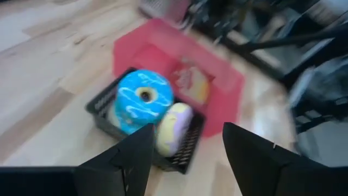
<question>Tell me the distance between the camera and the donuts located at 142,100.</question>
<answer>Approx. 9.5 in</answer>
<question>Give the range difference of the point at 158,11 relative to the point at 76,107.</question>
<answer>Approx. 9.8 in</answer>
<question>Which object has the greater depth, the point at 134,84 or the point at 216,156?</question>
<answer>The point at 216,156</answer>
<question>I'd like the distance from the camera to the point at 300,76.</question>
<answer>Approx. 24.1 in</answer>
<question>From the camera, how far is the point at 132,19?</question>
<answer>Approx. 19.2 in</answer>
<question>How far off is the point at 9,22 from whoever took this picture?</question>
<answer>Approx. 12.2 in</answer>
